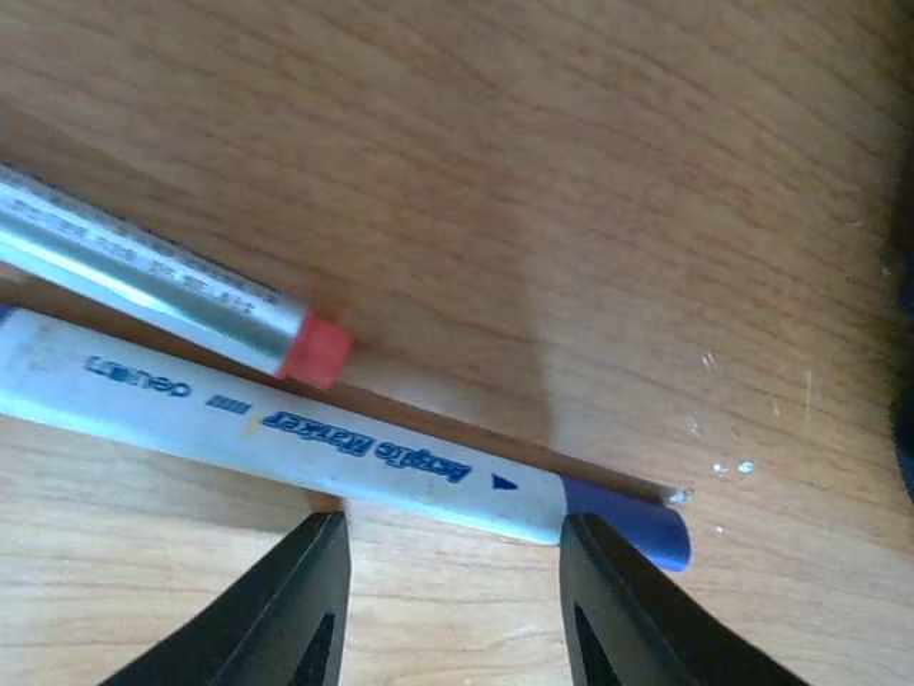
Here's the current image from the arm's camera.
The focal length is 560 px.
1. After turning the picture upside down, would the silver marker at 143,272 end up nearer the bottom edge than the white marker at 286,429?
yes
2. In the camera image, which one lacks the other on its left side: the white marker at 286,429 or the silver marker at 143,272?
the silver marker
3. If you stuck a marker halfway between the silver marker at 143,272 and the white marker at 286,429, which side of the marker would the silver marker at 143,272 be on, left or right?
left
